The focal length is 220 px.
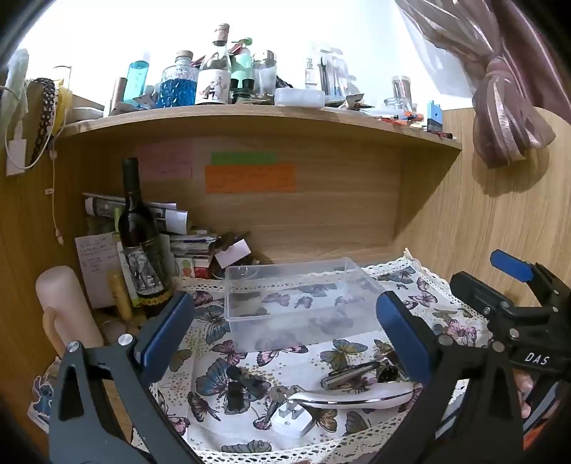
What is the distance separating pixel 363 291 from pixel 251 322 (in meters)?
0.243

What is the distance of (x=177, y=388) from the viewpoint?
0.201 metres

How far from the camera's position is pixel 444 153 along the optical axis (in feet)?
1.269

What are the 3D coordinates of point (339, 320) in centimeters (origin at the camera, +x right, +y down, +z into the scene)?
(8.1, 13.6, 30.4)

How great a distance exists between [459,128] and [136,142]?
718mm

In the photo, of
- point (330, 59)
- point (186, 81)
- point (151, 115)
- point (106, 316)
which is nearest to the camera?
point (151, 115)

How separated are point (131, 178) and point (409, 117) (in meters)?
0.464

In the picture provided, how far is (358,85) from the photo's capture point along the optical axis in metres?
0.480

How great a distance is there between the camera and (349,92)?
436 mm

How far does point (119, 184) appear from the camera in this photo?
1.319 ft

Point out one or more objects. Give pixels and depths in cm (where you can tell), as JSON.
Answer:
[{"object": "wooden shelf", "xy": [257, 118], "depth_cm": 26.7}, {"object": "white plug adapter", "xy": [291, 419]}, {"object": "clear plastic box", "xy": [300, 300]}, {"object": "tied curtain", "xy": [507, 107]}, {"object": "metal razor", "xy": [352, 375], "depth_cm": 23.8}, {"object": "dark wine bottle", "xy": [141, 243], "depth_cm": 28.1}]

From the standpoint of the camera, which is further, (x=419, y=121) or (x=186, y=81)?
(x=419, y=121)

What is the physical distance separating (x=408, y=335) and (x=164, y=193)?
1.668 feet

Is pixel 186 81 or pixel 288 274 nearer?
pixel 186 81

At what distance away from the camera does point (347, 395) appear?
0.193 meters

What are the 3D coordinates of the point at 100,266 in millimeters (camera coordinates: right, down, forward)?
(-345, 66, 296)

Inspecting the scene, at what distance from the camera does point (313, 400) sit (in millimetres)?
193

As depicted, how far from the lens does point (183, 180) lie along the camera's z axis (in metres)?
0.444
